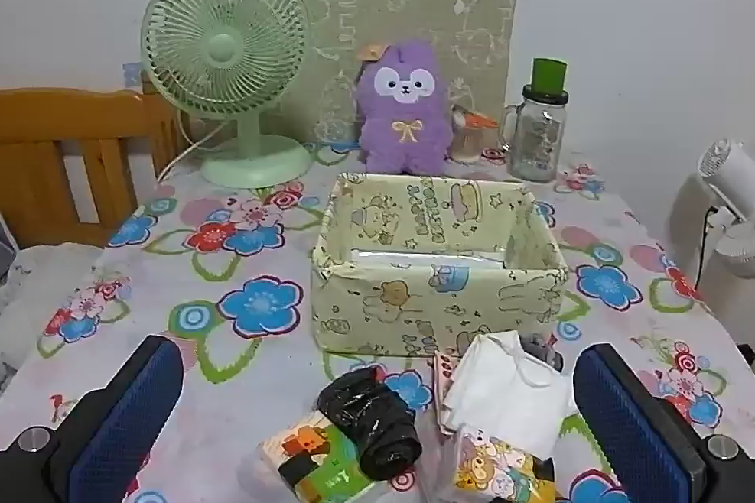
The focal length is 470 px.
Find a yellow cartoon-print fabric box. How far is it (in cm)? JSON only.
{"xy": [398, 287], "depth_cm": 33.7}
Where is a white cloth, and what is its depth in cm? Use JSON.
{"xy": [505, 394], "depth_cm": 29.2}
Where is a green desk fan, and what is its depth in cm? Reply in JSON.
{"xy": [224, 28], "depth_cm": 50.3}
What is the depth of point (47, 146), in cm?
77.0
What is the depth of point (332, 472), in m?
0.260
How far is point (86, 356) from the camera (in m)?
0.353
